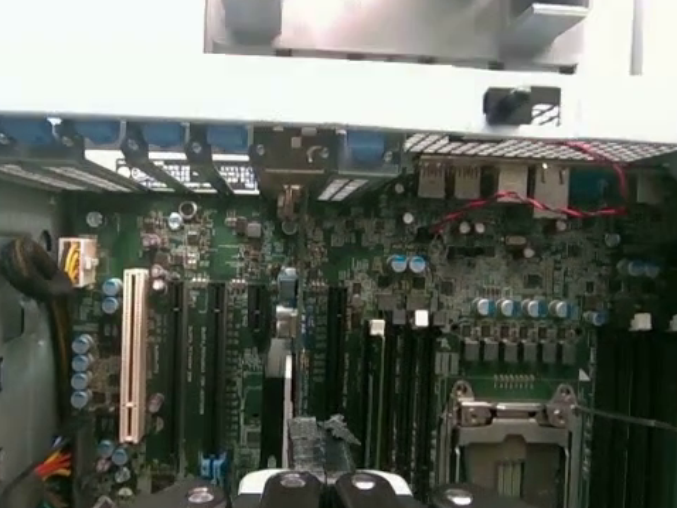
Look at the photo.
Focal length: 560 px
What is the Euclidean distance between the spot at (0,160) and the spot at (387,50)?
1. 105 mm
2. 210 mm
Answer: 2.
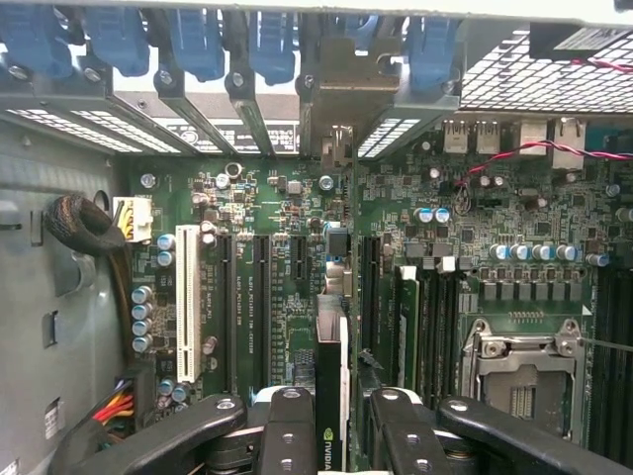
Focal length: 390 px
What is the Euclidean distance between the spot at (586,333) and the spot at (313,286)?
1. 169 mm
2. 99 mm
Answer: 1.
